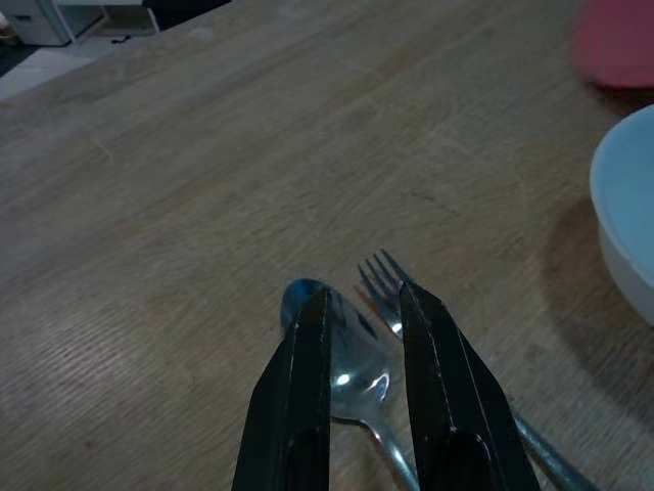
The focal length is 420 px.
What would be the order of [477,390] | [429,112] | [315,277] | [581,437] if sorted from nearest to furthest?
[477,390] → [581,437] → [315,277] → [429,112]

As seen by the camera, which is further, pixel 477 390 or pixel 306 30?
pixel 306 30

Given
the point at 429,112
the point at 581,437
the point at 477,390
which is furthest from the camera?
the point at 429,112

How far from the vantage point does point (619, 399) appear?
170mm

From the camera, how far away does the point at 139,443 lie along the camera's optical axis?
0.180m

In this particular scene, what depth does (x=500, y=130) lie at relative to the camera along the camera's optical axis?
0.951ft

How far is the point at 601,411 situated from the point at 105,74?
1.548 ft

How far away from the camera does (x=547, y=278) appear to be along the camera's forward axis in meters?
0.211

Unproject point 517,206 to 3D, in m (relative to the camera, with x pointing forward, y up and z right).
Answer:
(0.244, 0.023, 0.108)

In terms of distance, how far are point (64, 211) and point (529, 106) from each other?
33.9cm

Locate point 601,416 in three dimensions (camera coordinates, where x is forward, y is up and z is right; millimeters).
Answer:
(166, -68, 107)

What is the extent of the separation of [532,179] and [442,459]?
0.229 meters

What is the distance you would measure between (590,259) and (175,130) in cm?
30.5

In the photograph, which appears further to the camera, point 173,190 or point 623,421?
point 173,190

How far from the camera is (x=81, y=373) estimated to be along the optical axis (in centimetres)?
20.4

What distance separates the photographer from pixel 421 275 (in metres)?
0.220

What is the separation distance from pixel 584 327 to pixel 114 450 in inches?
8.53

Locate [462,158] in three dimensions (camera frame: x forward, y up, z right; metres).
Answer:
(0.277, 0.059, 0.086)

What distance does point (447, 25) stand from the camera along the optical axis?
39.9 cm

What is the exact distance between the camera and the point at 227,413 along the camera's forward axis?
18.5 centimetres

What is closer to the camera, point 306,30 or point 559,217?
point 559,217

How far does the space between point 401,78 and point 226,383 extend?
0.914ft

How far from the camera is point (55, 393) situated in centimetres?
19.8
